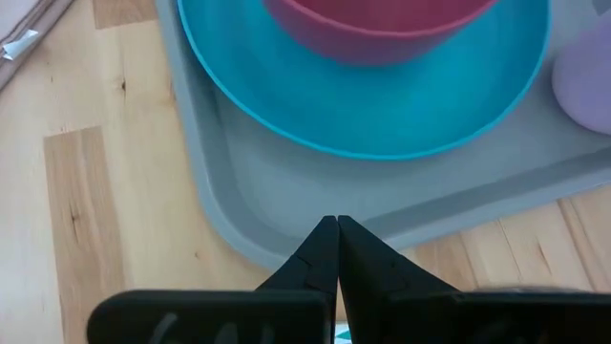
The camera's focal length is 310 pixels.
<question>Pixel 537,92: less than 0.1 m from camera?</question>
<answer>no</answer>
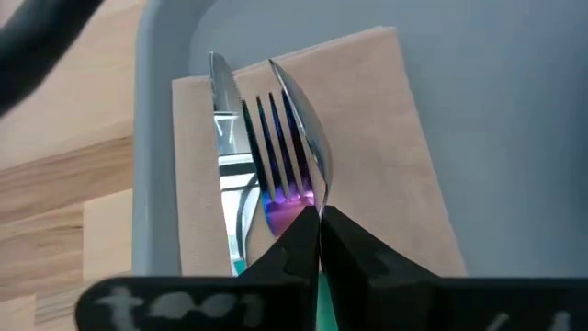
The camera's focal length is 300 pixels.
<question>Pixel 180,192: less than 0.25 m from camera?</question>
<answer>yes</answer>
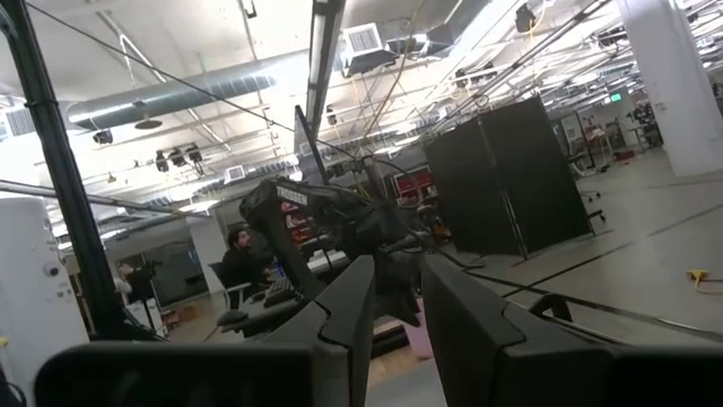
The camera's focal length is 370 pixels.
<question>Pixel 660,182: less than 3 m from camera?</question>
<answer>no</answer>
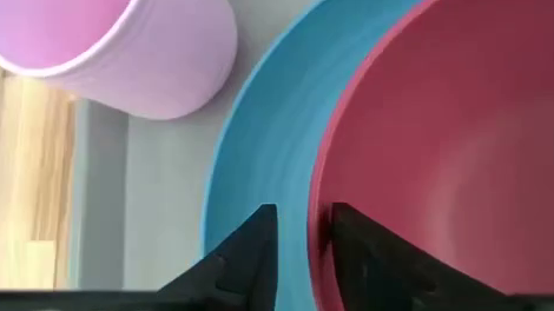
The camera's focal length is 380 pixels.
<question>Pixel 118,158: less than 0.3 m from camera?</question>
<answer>yes</answer>
